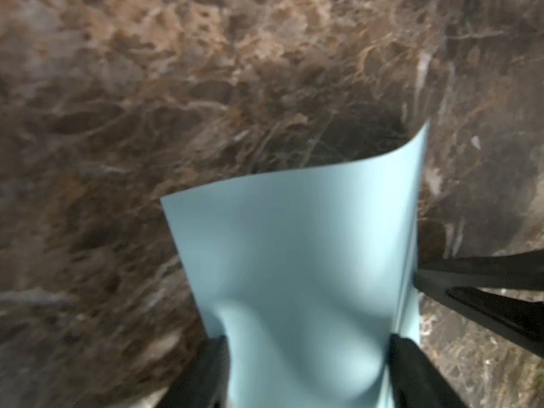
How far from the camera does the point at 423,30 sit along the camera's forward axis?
103 millimetres

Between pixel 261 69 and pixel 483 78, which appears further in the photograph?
pixel 483 78

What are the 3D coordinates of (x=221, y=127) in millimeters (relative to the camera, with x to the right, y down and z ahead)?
(-14, -20, 85)

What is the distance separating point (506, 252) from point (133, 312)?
0.188m

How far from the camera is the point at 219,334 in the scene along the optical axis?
9.6cm

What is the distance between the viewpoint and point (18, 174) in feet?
0.235

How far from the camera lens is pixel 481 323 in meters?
0.121

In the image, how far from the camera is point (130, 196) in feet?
0.265

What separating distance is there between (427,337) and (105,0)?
0.576ft

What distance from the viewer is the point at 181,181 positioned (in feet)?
0.277

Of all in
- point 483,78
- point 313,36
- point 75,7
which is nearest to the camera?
point 75,7

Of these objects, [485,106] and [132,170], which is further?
[485,106]

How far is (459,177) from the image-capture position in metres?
0.130

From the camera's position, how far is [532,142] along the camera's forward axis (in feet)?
0.487

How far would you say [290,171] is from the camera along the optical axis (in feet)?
0.301

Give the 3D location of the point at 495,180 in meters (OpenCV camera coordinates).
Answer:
(0.116, -0.011, 0.142)

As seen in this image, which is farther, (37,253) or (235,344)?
(235,344)

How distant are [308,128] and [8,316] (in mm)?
87

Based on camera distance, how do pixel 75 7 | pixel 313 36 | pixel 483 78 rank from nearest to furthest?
pixel 75 7
pixel 313 36
pixel 483 78

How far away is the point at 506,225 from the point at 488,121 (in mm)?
62

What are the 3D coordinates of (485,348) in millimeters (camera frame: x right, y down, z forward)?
(130, 82, 175)

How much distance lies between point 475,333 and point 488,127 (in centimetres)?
11.1

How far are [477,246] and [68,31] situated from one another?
0.181m
